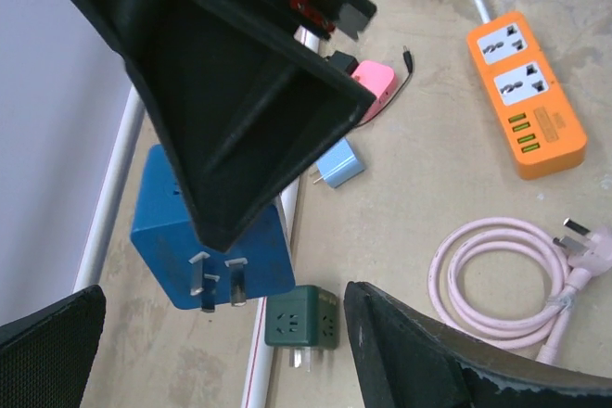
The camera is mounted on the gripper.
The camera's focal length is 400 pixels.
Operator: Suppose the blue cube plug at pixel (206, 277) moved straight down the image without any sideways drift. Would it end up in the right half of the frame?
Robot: no
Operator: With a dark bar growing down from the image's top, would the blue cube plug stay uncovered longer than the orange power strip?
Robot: yes
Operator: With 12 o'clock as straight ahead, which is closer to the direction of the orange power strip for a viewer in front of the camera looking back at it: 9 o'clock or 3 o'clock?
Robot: 9 o'clock
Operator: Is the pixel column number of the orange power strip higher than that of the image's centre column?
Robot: yes
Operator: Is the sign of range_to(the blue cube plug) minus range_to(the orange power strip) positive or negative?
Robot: negative
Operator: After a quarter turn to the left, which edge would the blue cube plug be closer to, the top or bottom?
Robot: bottom
